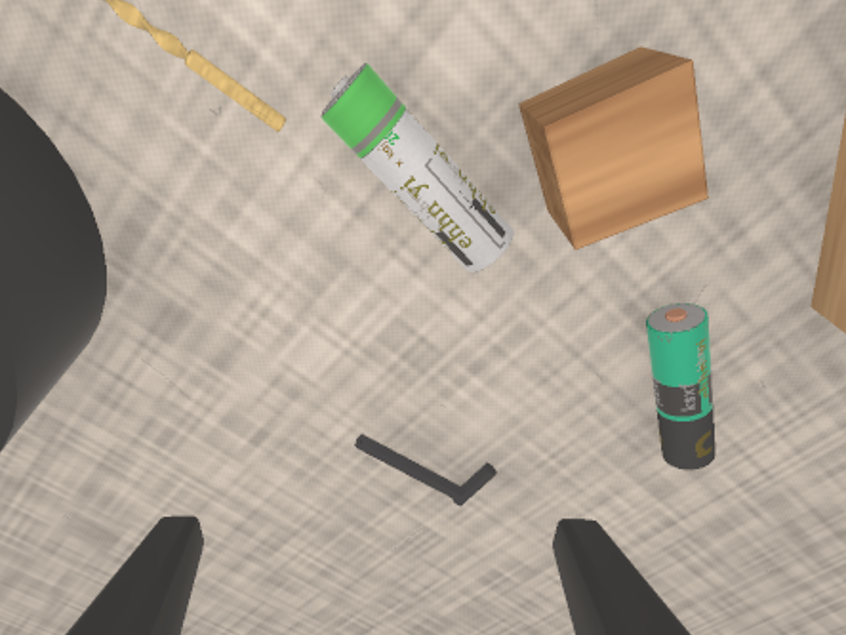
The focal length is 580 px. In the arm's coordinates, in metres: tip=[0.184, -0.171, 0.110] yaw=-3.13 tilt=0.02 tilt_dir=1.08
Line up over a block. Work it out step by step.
Block: pixel (618, 145)
Spot straight below the gripper: (378, 334)
Offset right in the picture ≈ 0.045 m
Offset up in the picture ≈ 0.055 m
Picture right, in the arm's axes = (cos(yaw), sin(yaw)) = (cos(-3.13), sin(-3.13)) = (-1.000, -0.012)
Picture up, in the arm's axes = (-sin(yaw), cos(yaw)) = (0.012, -1.000)
Move = offset right · picture right + offset up · picture up = 0.045 · (-1.000, -0.012) + 0.055 · (0.012, -1.000) = (-0.044, -0.056) m
New position = tip + move = (0.184, -0.171) + (-0.044, -0.056) = (0.140, -0.227) m
Length of the move = √((-0.044)² + (-0.056)²) = 0.071 m
Already lined up (within 0.02 m)? 0.071 ≥ 0.02, so no
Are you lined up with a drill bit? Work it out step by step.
Drill bit: pixel (174, 46)
Spot straight below the gripper: (378, 334)
Offset right in the picture ≈ -0.043 m
Offset up in the picture ≈ 0.072 m
Picture right, in the arm's axes = (cos(yaw), sin(yaw)) = (cos(-3.13), sin(-3.13)) = (-1.000, -0.012)
Picture up, in the arm's axes = (-sin(yaw), cos(yaw)) = (0.012, -1.000)
Move = offset right · picture right + offset up · picture up = -0.043 · (-1.000, -0.012) + 0.072 · (0.012, -1.000) = (0.044, -0.071) m
New position = tip + move = (0.184, -0.171) + (0.044, -0.071) = (0.228, -0.242) m
Length of the move = √(0.044² + (-0.071)²) = 0.084 m
Lined up (within 0.02 m)? 0.084 ≥ 0.02, so no
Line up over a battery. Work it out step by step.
Battery: pixel (416, 168)
Spot straight below the gripper: (378, 334)
Offset right in the picture ≈ 0.008 m
Offset up in the picture ≈ 0.049 m
Picture right, in the arm's axes = (cos(yaw), sin(yaw)) = (cos(-3.13), sin(-3.13)) = (-1.000, -0.012)
Picture up, in the arm's axes = (-sin(yaw), cos(yaw)) = (0.012, -1.000)
Move = offset right · picture right + offset up · picture up = 0.008 · (-1.000, -0.012) + 0.049 · (0.012, -1.000) = (-0.007, -0.049) m
New position = tip + move = (0.184, -0.171) + (-0.007, -0.049) = (0.177, -0.220) m
Length of the move = √((-0.007)² + (-0.049)²) = 0.049 m
Already lined up (within 0.02 m)? 0.049 ≥ 0.02, so no
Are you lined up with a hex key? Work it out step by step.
Hex key: pixel (425, 473)
Spot straight below the gripper: (378, 334)
Offset right in the picture ≈ 0.015 m
Offset up in the picture ≈ -0.049 m
Picture right, in the arm's axes = (cos(yaw), sin(yaw)) = (cos(-3.13), sin(-3.13)) = (-1.000, -0.012)
Picture up, in the arm's axes = (-sin(yaw), cos(yaw)) = (0.012, -1.000)
Move = offset right · picture right + offset up · picture up = 0.015 · (-1.000, -0.012) + (-0.049) · (0.012, -1.000) = (-0.016, 0.049) m
New position = tip + move = (0.184, -0.171) + (-0.016, 0.049) = (0.168, -0.122) m
Length of the move = √((-0.016)² + 0.049²) = 0.052 m
Lined up (within 0.02 m)? 0.052 ≥ 0.02, so no
